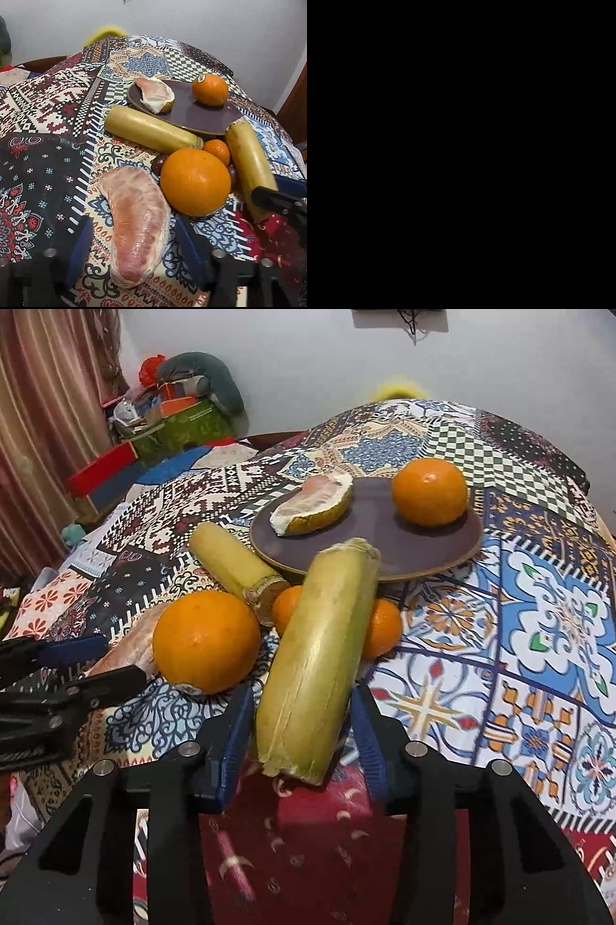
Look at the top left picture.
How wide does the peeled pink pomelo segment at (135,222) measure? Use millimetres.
41 mm
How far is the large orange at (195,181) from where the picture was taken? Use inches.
4.8 in
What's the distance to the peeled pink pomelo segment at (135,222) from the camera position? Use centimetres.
11.2 cm
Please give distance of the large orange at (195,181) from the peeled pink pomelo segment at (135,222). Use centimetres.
5.2 cm
